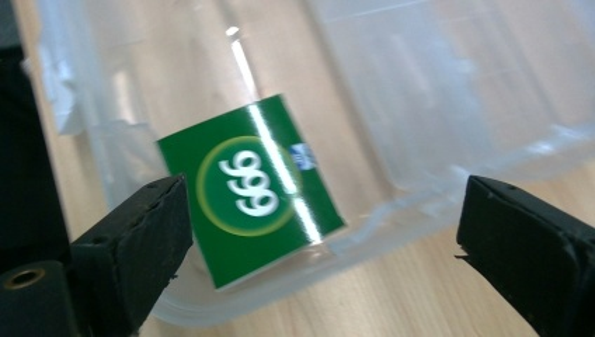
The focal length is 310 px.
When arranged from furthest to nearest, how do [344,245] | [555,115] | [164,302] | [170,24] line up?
[555,115] → [170,24] → [344,245] → [164,302]

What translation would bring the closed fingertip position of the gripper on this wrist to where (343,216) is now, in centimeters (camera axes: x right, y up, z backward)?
(2.9, -3.3, -13.6)

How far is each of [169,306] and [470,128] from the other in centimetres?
29.8

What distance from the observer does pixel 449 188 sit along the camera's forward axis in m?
0.270

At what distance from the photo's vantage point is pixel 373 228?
25.0 cm

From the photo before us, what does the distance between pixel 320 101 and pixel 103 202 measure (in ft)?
0.628

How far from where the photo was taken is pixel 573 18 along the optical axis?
0.347 m

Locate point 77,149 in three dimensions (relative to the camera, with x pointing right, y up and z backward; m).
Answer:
(-0.167, 0.014, -0.231)

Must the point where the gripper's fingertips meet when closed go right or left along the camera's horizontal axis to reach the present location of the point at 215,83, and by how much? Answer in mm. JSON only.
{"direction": "left", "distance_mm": 79}

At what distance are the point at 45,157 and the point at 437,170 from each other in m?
0.341

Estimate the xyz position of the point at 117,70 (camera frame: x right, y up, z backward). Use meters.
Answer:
(-0.149, 0.081, -0.251)

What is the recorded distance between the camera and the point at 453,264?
0.830ft

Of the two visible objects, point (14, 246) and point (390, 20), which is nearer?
point (14, 246)

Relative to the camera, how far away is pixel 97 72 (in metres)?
0.248

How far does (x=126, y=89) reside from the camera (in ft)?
0.816

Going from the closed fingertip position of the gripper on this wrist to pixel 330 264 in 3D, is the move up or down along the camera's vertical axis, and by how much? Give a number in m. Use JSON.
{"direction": "down", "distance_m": 0.069}

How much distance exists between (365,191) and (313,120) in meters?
0.076

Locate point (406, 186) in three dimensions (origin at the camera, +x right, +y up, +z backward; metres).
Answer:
(0.095, -0.016, -0.264)

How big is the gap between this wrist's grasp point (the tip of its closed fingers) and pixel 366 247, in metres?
0.153

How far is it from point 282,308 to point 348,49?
235 millimetres

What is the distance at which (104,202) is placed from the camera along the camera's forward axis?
22.4cm

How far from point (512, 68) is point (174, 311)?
0.386 metres

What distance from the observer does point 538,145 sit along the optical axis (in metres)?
0.296

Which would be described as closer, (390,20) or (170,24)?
(170,24)

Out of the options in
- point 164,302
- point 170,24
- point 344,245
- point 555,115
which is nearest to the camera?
point 164,302

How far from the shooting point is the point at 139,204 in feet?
0.239

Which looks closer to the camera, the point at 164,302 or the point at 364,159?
the point at 164,302
